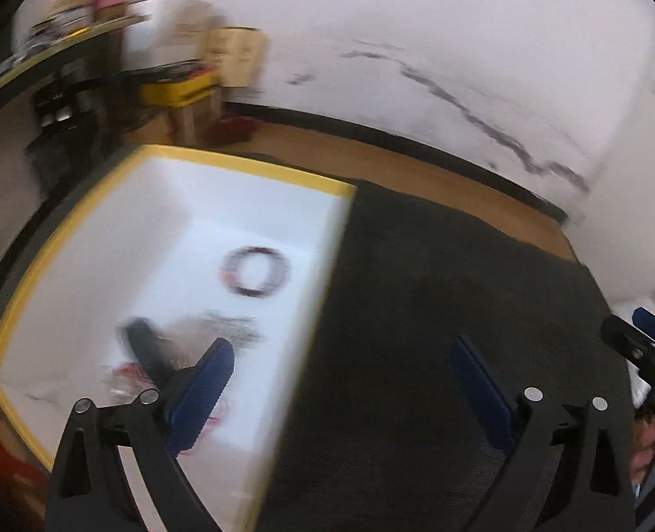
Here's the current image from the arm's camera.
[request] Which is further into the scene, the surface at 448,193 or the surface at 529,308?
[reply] surface at 448,193
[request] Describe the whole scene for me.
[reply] Black gripper jaws with dark blue pads reach in over a black surface, next to an open white box with a yellow rim that holds a few small items. Behind them is a white wall with grey marks, and there are shelves and boxes at the upper left. The picture is rather blurry.
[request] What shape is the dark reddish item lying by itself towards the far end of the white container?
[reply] A round ring
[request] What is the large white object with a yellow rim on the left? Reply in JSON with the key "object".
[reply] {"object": "open box"}
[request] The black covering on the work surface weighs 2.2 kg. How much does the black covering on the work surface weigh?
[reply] The black covering weighs 2.2 kg.
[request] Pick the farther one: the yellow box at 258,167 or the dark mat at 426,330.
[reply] dark mat
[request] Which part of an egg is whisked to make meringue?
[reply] The egg white
